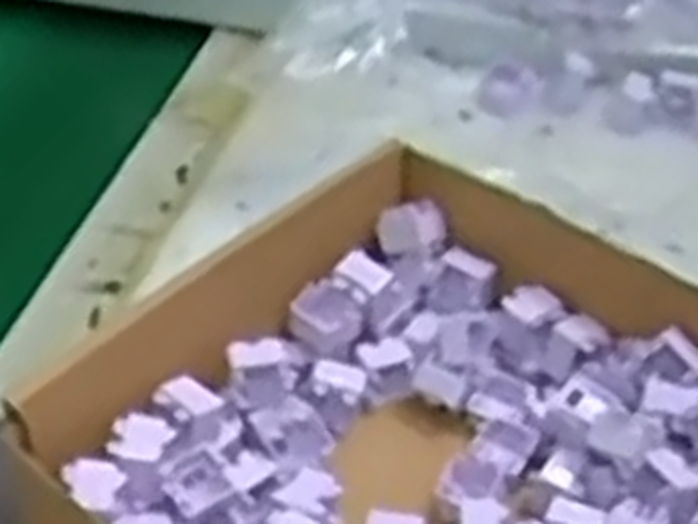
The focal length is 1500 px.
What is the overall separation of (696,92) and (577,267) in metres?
0.205

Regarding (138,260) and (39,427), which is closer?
(39,427)

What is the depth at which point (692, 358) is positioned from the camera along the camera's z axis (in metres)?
0.509

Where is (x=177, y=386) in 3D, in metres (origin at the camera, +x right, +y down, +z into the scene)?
(-0.057, 0.042, 0.500)

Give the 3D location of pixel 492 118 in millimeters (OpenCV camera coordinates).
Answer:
(69, -69, 728)

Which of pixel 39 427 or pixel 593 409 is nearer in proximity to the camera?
pixel 39 427

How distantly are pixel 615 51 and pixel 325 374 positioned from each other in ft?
0.897

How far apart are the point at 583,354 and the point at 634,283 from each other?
31mm

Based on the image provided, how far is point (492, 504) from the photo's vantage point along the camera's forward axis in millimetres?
495

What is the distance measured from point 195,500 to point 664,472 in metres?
0.153

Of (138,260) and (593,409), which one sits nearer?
(593,409)

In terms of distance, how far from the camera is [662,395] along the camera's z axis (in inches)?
20.27

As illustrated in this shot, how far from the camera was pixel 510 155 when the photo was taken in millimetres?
716

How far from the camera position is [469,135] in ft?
2.368

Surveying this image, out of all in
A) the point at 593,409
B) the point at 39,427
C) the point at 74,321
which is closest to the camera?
the point at 39,427

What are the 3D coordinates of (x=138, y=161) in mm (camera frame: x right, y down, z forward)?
(-96, -45, 690)

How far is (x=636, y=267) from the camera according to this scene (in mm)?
530

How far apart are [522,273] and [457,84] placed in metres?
0.200

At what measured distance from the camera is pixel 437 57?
752 mm

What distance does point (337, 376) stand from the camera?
21.22 inches

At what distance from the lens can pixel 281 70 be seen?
0.631 meters

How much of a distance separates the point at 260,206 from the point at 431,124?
121 mm

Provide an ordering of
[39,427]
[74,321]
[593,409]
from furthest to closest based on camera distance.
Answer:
1. [74,321]
2. [593,409]
3. [39,427]
